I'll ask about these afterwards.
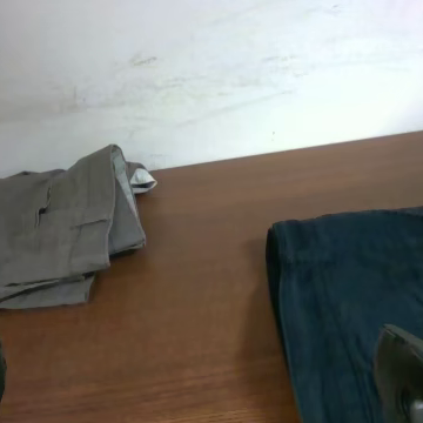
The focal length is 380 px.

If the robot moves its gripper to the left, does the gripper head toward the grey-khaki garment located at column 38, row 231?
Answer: yep
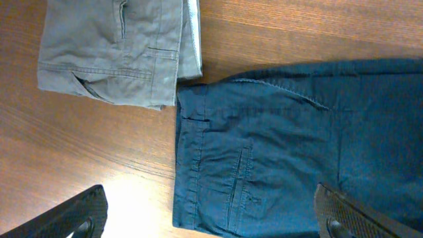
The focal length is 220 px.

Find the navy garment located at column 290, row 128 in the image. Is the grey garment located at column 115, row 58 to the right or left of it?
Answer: left
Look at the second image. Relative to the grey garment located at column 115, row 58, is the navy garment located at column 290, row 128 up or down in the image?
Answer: down
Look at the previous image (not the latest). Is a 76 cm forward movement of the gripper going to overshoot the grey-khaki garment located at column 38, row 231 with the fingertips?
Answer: yep
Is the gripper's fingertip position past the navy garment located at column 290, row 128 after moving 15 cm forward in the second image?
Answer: nope
